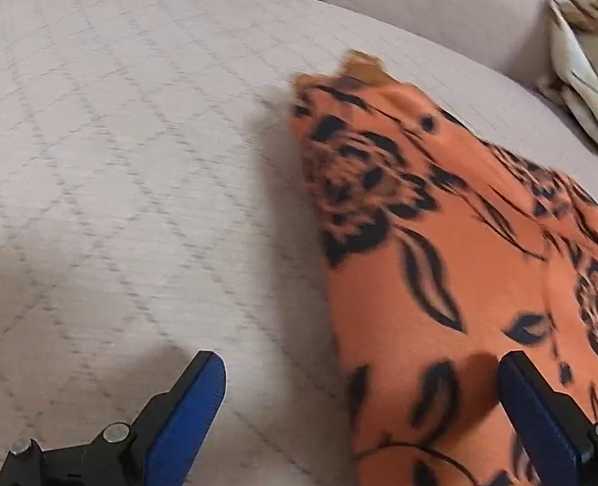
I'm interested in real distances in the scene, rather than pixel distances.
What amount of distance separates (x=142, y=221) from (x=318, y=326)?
0.09 m

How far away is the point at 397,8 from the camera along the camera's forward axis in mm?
448

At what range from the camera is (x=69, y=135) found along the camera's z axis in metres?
0.17

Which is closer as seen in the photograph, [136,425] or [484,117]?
[136,425]

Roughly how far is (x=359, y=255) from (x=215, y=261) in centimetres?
6.4

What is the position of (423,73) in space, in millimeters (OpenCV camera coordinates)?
(117, -168, 327)

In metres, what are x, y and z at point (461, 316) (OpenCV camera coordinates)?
(0.053, 0.024, 0.112)

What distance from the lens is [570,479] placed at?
5.1 centimetres

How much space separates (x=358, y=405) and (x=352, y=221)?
64 mm

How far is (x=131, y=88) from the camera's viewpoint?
0.20 metres

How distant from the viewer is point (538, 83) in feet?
1.73

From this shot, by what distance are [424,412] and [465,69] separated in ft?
1.40

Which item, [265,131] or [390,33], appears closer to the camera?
[265,131]

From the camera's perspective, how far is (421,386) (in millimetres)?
102

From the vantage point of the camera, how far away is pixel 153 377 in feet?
0.41

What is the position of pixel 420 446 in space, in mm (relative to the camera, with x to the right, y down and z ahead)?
(34, 60, 95)

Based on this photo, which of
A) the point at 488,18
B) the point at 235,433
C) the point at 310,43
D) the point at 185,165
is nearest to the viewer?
the point at 235,433

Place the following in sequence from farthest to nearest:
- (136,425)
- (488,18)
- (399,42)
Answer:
(488,18) → (399,42) → (136,425)

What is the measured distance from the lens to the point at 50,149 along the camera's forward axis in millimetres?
158

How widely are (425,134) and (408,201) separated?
0.07m

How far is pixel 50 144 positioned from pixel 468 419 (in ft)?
0.72

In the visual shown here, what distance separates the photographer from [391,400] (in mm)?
103

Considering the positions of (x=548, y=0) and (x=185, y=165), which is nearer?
(x=185, y=165)
